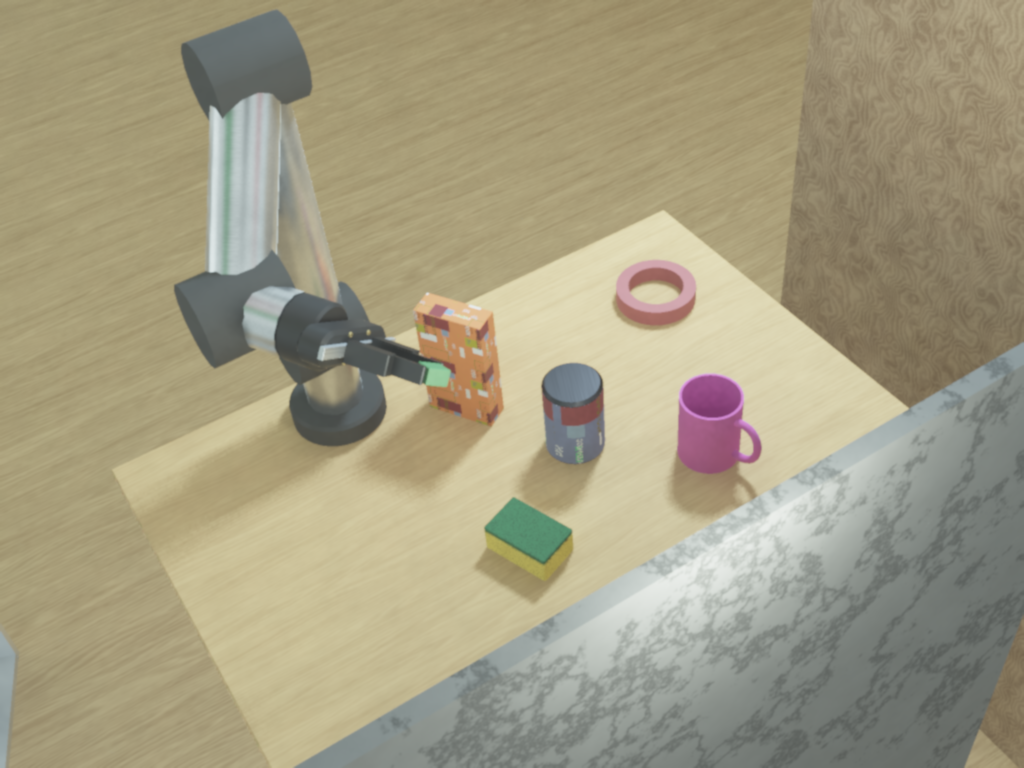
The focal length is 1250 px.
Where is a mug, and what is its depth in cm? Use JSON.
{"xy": [713, 435], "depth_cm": 145.4}
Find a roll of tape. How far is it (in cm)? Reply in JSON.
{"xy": [656, 310], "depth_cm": 167.8}
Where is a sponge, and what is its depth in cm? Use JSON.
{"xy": [529, 538], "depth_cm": 140.8}
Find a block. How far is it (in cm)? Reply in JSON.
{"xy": [435, 374], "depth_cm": 118.2}
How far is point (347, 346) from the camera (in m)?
1.194
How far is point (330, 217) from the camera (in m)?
3.452
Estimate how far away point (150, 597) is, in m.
2.591
